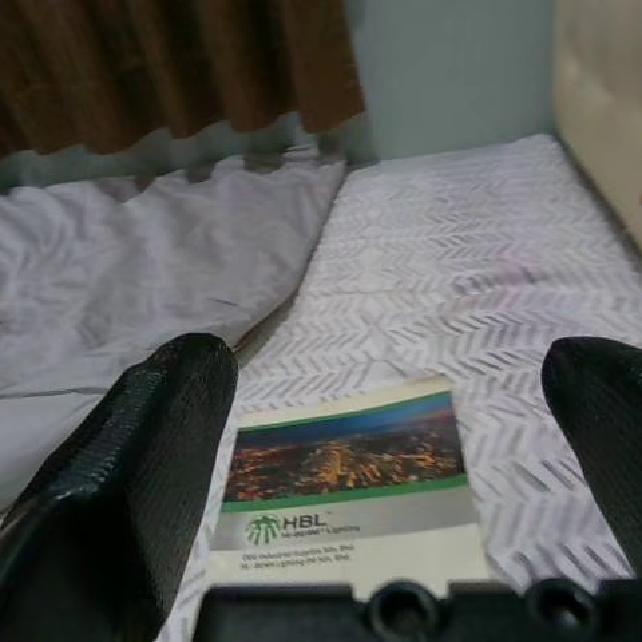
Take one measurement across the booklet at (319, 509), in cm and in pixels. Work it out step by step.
Physical size ≈ 20.3 cm
Opposite edges: (214, 531), (467, 480)
Size in the image = sqrt((467 - 214)^2 + (531 - 480)^2) = 258 px
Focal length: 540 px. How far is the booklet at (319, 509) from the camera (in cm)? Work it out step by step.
Depth = focal length * physical size / size in the image = 540 * 20.3 / 258 = 42.5 cm
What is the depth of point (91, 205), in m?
1.047
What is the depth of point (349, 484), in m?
0.436
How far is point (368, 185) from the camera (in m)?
0.956
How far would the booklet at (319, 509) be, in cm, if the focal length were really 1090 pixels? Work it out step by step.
Depth = focal length * physical size / size in the image = 1090 * 20.3 / 258 = 85.8 cm
